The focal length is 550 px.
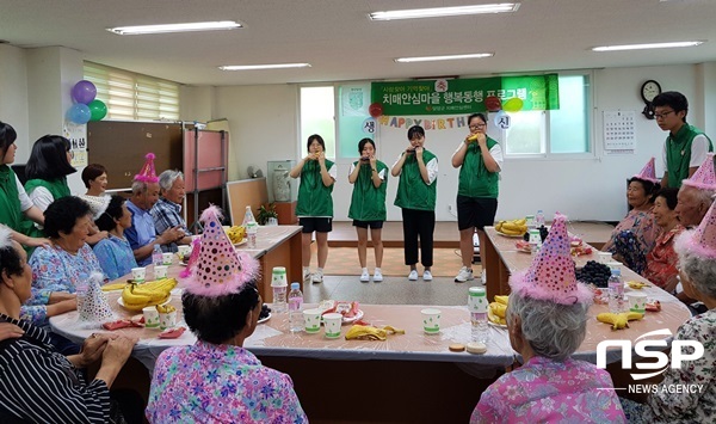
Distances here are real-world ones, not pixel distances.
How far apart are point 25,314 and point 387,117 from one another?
7.17 m

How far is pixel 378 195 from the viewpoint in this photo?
223 inches

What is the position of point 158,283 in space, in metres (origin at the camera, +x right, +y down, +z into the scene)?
(-0.92, 0.33, 2.54)

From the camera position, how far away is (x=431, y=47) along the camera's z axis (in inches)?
240

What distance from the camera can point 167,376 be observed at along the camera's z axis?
4.55 ft

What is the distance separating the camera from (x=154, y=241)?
12.3ft

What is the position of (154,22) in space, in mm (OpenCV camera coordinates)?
(-1739, -1621, 4699)

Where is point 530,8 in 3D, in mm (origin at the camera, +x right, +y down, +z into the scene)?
(1412, -1661, 4504)

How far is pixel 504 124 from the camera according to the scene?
28.0ft

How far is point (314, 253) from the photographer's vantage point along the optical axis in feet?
24.3

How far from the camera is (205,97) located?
9125 mm

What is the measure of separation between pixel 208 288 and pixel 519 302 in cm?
82

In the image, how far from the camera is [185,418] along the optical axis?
1.32 meters

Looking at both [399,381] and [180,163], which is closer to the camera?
[399,381]

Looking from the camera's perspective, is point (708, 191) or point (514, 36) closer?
point (708, 191)

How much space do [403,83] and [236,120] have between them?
2.91m

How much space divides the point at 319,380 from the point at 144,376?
747 mm

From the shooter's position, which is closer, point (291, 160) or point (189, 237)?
point (189, 237)

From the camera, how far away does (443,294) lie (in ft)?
16.9

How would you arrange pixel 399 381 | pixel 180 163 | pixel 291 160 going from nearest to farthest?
pixel 399 381
pixel 180 163
pixel 291 160

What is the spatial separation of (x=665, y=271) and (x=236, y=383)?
2.57 meters

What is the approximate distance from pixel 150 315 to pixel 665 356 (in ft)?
6.06

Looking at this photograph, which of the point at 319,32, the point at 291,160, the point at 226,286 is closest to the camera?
the point at 226,286
